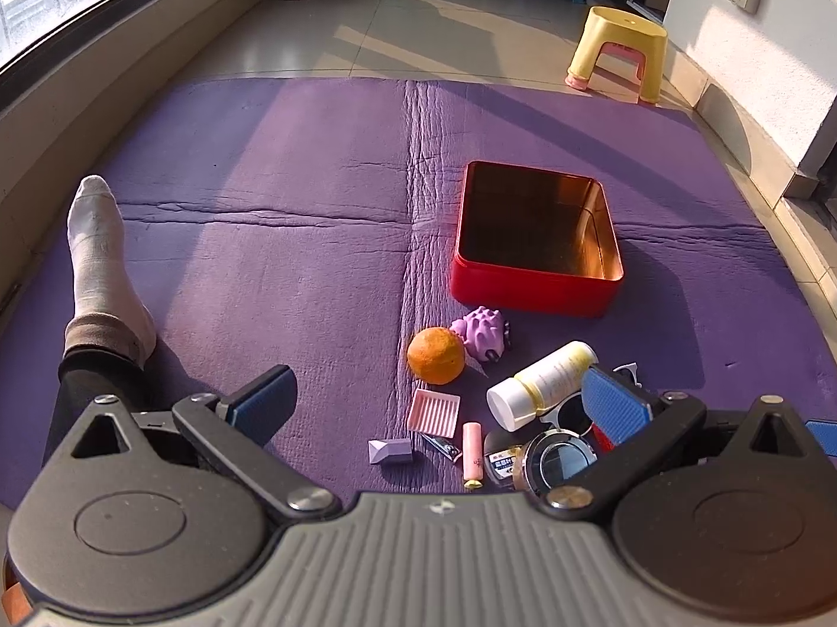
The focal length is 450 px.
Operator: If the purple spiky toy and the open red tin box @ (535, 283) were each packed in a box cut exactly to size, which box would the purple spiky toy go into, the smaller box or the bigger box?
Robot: the smaller box
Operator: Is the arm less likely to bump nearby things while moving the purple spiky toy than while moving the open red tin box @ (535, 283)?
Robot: yes
